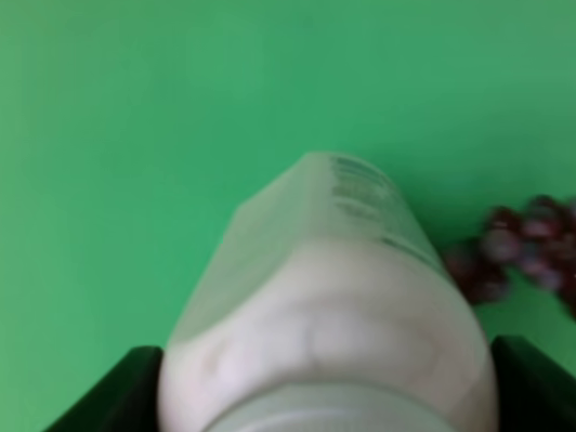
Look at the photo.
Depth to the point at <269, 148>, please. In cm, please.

~32.9cm.

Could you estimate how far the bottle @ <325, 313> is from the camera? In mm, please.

~93mm.

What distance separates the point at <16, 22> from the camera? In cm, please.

~29.5cm.

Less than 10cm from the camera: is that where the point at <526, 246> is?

No.

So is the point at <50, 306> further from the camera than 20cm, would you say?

Yes.

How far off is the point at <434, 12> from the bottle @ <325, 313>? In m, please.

~0.280m.

